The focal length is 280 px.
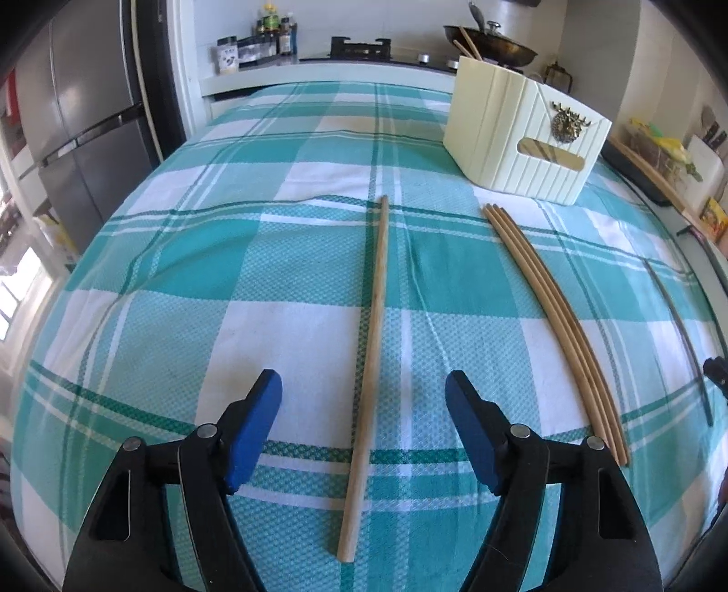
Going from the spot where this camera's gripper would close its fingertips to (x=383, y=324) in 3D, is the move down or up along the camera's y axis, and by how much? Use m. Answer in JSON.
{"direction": "up", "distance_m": 0.023}

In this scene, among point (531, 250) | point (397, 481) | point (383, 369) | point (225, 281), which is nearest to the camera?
point (397, 481)

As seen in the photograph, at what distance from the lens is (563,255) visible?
19.7 cm

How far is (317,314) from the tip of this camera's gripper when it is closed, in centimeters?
4.1

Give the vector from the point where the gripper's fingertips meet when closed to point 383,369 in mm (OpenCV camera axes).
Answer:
(11, -2, 3)

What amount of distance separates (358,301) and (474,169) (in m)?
0.192

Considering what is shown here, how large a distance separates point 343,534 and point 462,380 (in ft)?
0.267

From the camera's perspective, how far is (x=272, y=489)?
0.096m

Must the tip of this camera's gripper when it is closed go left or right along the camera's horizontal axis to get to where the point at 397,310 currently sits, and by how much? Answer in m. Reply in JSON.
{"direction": "right", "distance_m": 0.020}

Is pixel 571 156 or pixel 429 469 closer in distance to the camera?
pixel 429 469

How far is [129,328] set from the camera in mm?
133

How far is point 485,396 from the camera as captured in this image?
12.7 cm

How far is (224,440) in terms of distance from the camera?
6.9 cm

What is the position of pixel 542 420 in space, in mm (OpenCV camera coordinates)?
(97, 64, 118)

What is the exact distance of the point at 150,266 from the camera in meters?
0.164

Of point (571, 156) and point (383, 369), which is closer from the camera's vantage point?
point (383, 369)

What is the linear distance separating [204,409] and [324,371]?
6.4 centimetres

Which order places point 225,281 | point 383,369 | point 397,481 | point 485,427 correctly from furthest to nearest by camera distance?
point 225,281 > point 383,369 > point 397,481 > point 485,427

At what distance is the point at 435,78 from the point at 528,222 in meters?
0.519

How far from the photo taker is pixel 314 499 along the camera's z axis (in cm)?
9.5

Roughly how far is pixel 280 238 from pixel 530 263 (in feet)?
0.597

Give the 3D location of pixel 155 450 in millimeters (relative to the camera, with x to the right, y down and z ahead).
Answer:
(-64, 46, 61)

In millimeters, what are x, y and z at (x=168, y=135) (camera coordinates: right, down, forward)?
(-514, -441, 520)

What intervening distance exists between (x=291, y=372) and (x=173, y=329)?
7.9 cm

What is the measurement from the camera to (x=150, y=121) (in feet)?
1.553

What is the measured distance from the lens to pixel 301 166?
247 mm

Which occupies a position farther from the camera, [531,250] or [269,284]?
[531,250]
